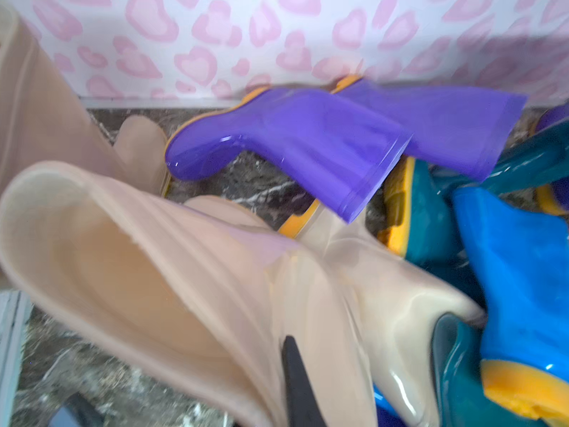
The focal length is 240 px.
**Estimate depth: point (18, 17).**
0.156 m.

**Tell me the distance from the viewpoint to point (350, 189).**
Its depth is about 0.312 m.

**Check the photo: how much farther is point (398, 215) than point (394, 325)?**
Estimated 0.113 m.

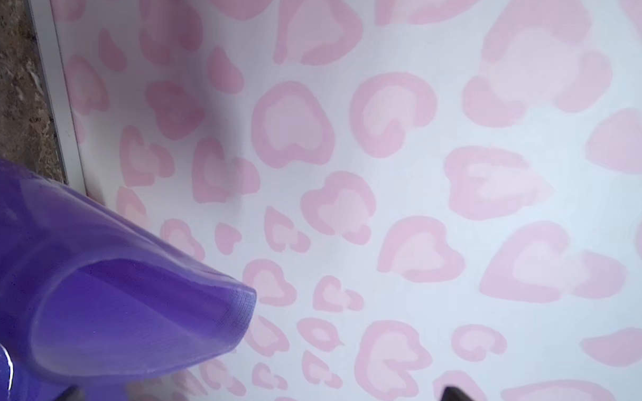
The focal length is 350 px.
**Estimate depth: point (157, 35).**
0.287 m.

**Tell me the distance from the viewpoint to point (420, 187).**
Its depth is about 0.279 m.

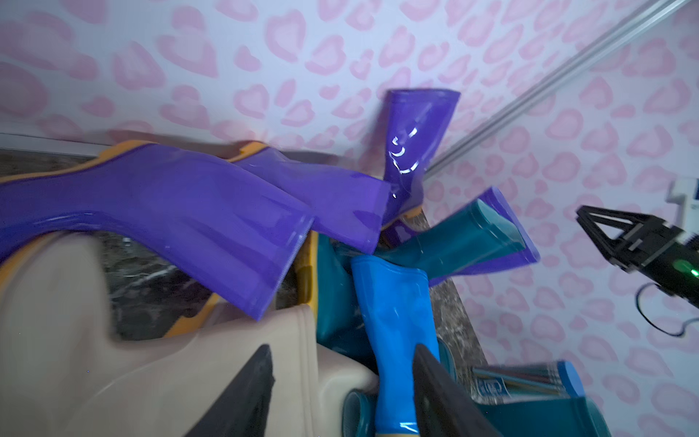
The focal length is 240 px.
**Estimate depth: point (279, 162).**
0.427 m.

**Tell me the distance from the viewpoint to point (564, 279).**
Its depth is about 0.631 m.

